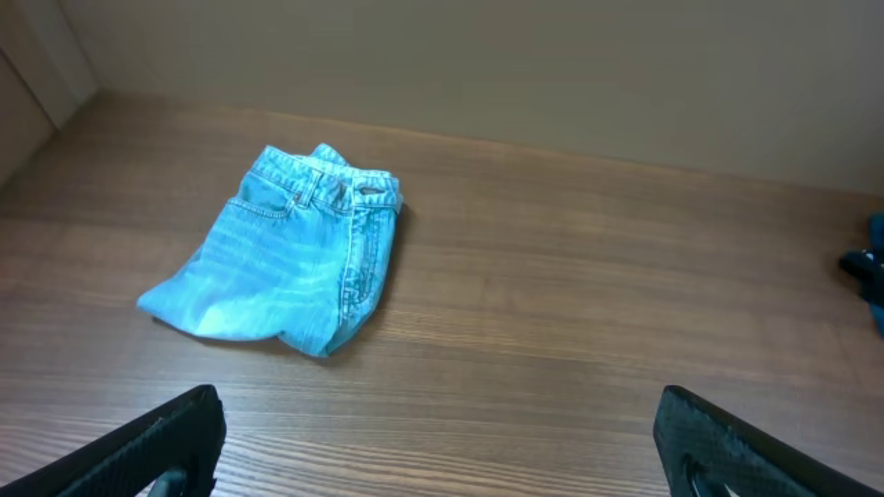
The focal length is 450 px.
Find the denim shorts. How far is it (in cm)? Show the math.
Location: (281, 278)
Edges: (228, 338), (369, 171)
Apparent size = sqrt((369 - 228)^2 + (338 - 171)^2) = 219 px
Physical size ≈ 25.4 cm
Depth = focal length * physical size / apparent size = 450 * 25.4 / 219 = 52.2 cm
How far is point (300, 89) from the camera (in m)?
0.696
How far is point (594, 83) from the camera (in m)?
0.657
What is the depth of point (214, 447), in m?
0.092
